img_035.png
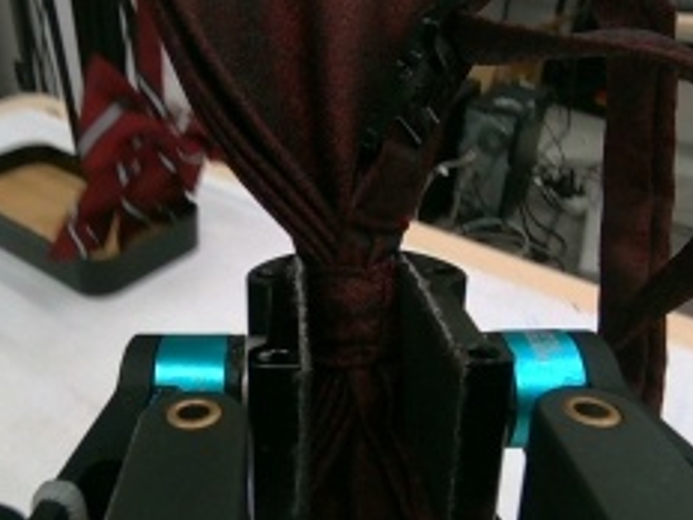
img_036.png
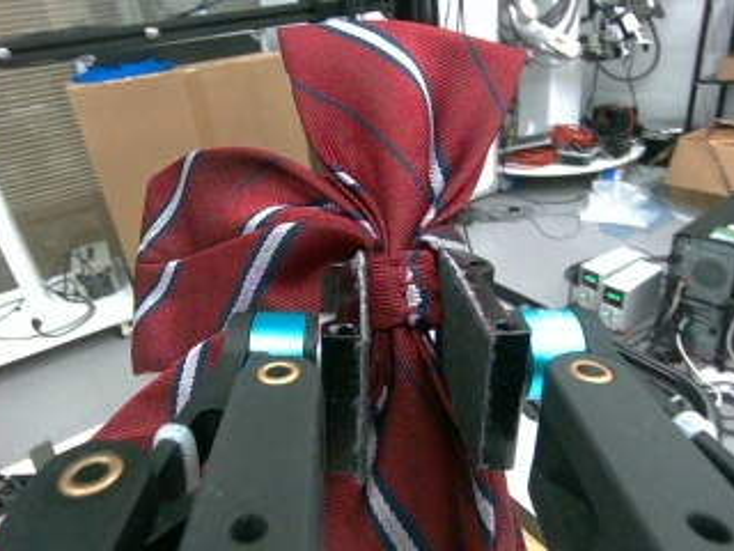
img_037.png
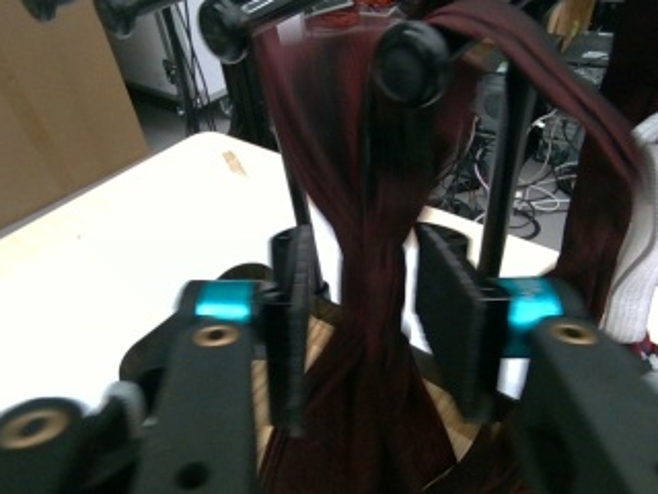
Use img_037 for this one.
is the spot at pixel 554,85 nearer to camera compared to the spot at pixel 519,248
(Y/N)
Y.
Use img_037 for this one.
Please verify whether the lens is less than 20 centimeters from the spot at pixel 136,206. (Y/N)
N.
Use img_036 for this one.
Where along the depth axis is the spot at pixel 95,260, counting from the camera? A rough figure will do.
207 centimeters.
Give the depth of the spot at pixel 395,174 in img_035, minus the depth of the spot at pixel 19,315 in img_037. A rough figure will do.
-18 centimeters.
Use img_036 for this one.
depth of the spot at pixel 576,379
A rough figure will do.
7 centimeters.
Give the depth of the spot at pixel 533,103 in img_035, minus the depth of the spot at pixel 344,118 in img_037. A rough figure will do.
172 centimeters.
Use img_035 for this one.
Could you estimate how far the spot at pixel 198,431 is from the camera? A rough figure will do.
7 centimeters.
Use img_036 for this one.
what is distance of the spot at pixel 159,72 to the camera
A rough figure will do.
158 centimeters.
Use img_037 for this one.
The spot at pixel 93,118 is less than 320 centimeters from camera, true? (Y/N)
Y.
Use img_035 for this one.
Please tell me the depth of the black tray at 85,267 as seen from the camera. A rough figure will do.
38 centimeters.
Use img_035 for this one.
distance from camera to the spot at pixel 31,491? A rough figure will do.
27 centimeters.
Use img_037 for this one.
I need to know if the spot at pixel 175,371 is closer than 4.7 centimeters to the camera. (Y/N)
N.
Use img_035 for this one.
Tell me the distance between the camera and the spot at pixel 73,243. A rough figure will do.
36 centimeters.
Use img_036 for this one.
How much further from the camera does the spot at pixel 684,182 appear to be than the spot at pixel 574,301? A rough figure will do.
56 centimeters.
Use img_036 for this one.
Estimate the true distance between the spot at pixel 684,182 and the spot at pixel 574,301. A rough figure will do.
105 centimeters.
